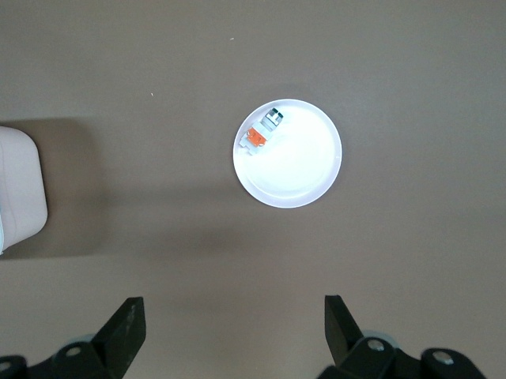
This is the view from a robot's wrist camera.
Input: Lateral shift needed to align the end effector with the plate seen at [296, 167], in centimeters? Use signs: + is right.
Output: +8.7
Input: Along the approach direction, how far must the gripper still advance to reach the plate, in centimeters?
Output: 38.1
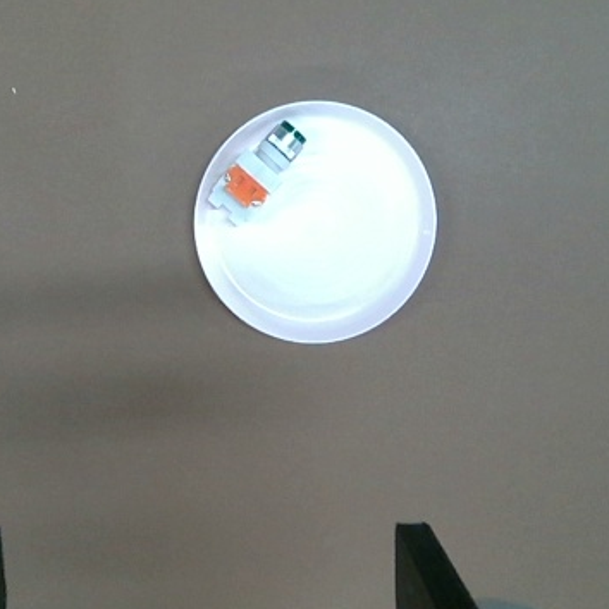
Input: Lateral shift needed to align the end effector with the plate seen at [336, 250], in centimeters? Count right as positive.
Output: +8.8
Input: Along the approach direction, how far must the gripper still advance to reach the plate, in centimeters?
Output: 36.9
